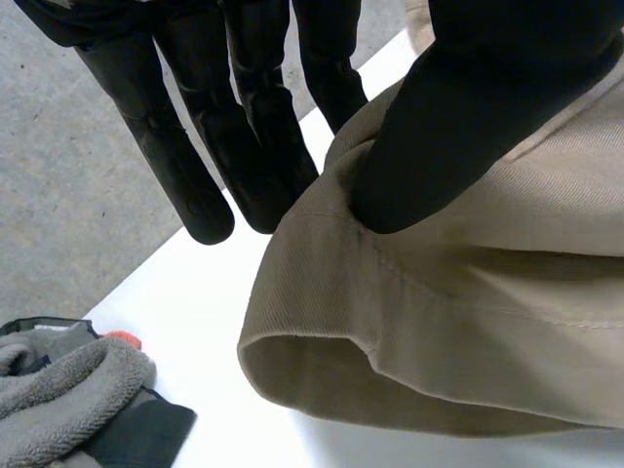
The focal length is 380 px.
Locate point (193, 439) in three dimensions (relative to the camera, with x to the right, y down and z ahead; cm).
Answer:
(-7.8, 13.2, 24.7)

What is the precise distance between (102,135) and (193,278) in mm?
314

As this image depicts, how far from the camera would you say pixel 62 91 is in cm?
55.6

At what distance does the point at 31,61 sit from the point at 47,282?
12.71 inches

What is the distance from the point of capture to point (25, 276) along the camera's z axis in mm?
575

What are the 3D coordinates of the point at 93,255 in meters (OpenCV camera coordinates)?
(-0.355, 0.030, 0.615)

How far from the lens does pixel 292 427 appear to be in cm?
21.8

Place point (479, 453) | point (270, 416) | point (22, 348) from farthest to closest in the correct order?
point (22, 348), point (270, 416), point (479, 453)

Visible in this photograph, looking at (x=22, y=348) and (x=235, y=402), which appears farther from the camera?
(x=22, y=348)

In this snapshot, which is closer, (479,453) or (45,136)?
(479,453)

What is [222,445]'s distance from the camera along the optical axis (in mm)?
233

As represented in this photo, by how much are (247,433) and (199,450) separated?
3.5 centimetres

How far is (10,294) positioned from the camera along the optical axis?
570mm

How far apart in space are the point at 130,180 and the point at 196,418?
1.556ft

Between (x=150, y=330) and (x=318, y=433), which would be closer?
(x=318, y=433)

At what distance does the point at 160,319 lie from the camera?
41.2cm

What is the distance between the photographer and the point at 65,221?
587mm

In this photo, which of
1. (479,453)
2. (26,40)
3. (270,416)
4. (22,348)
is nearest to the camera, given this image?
(479,453)

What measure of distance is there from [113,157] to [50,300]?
0.810ft

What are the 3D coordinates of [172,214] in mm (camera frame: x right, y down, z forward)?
(-244, -40, 663)

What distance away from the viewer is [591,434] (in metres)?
0.154

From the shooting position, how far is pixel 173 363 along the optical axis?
0.330 meters

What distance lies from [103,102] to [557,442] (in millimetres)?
668
